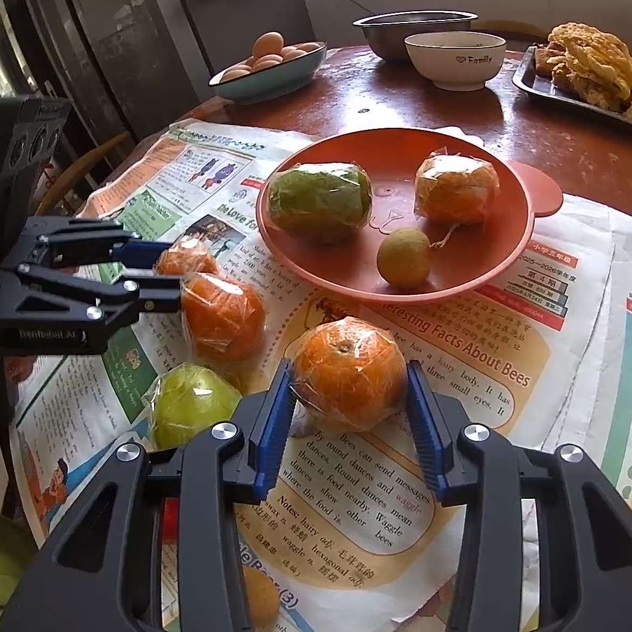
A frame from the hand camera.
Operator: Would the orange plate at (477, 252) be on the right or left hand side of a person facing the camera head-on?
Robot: left
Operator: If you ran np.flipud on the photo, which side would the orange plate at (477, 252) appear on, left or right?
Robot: right
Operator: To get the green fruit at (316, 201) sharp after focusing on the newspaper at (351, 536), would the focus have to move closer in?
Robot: no
